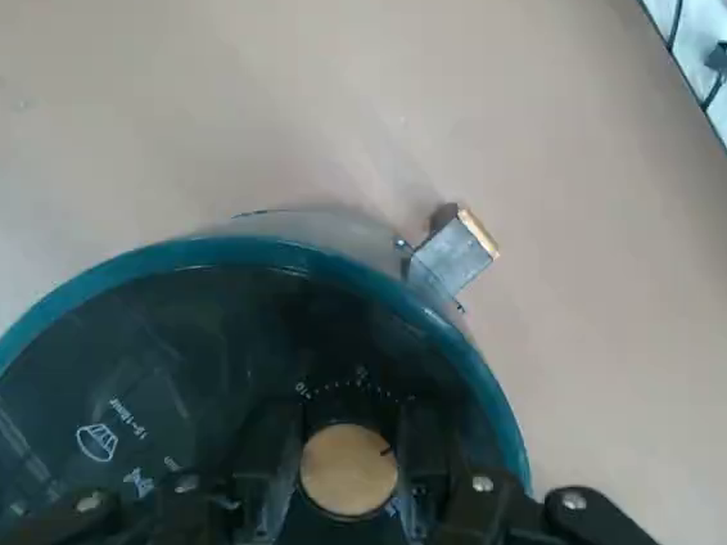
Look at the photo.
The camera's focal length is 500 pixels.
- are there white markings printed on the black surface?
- yes, there are
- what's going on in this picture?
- a gripper is reaching over a rounded green appliance with a black top and a tan dial, sitting on a plain beige surface.
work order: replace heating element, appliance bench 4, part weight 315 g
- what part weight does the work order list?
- 315 g
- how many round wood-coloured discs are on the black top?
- there's just one.
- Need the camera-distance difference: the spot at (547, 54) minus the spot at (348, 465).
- approx. 25 centimetres
